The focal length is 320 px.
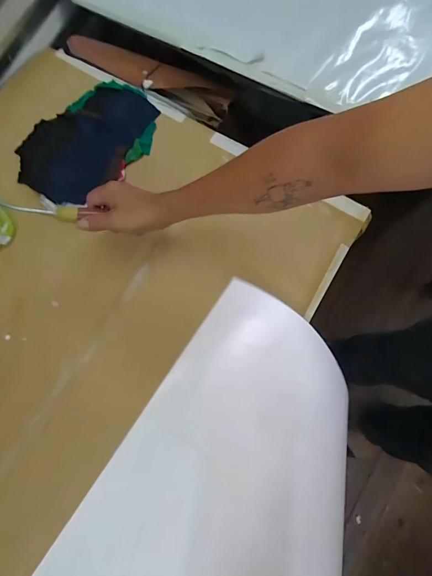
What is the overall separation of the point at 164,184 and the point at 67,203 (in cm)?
17.0

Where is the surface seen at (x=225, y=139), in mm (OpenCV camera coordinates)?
(16, -267, 571)

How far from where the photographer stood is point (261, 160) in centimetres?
33.7

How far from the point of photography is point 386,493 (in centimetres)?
104.4

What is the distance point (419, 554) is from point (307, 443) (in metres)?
0.907

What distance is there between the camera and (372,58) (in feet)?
1.874

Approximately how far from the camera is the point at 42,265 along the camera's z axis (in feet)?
1.714

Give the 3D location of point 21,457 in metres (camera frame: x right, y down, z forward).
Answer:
(-0.261, 0.228, 0.428)

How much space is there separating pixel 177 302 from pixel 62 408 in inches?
9.12

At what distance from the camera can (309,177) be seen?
1.026 feet

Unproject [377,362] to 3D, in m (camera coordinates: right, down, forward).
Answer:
(0.327, 0.150, 0.643)

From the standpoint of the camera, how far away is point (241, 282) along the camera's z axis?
1.548 ft

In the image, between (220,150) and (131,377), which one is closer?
(131,377)

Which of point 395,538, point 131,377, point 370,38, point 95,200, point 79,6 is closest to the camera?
point 95,200

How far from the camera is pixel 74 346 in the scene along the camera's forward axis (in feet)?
1.663

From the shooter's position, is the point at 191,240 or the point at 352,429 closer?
the point at 191,240

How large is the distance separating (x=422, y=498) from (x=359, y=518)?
0.230m

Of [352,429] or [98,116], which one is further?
[352,429]

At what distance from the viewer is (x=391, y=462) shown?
105.8cm

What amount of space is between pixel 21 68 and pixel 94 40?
0.535ft

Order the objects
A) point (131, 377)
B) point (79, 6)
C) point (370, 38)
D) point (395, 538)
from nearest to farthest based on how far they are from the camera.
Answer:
point (131, 377) → point (370, 38) → point (79, 6) → point (395, 538)

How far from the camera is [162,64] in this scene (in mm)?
664

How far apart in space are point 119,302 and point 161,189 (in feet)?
0.718
